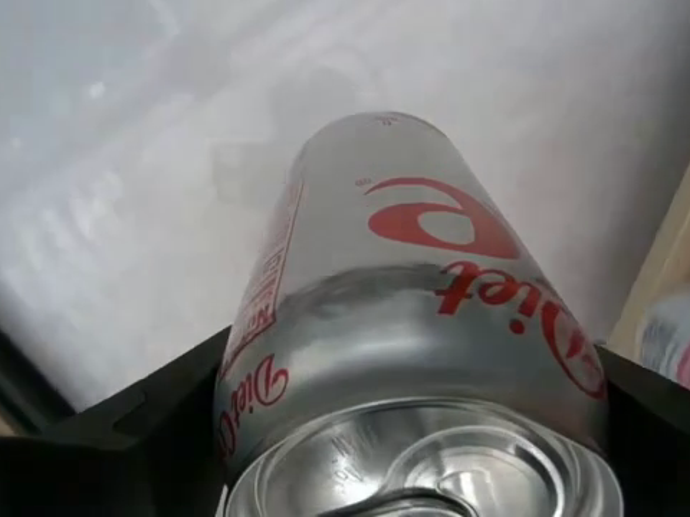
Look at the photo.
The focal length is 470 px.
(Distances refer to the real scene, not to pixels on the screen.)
Q: Kindly provide the distance between point x=122, y=333 and point x=463, y=332. Write numbers in words.
A: Two hundred twenty-five millimetres
Q: I'm wondering how far point x=217, y=175 is from point x=495, y=105. Write numbers in words.
A: One hundred thirty-seven millimetres
Q: Guess how far point x=122, y=333 is from the lens. Write numbers in words.
A: Two hundred forty-one millimetres
Q: Which one is farther, camera-wise: point x=495, y=105 or point x=485, y=336?
A: Point x=495, y=105
